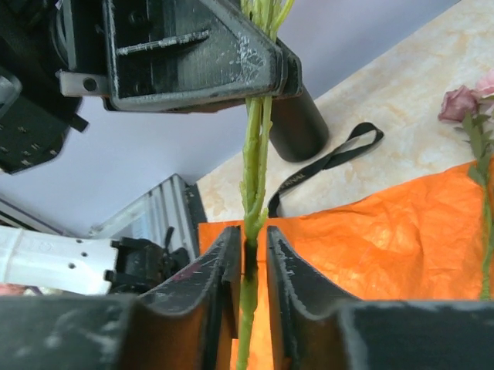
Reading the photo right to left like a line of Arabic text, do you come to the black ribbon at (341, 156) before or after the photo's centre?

Before

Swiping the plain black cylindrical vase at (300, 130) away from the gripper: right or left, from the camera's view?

Right

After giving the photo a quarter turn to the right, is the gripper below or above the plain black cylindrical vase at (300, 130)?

Above

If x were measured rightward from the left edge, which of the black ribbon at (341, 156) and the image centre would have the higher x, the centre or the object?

The object

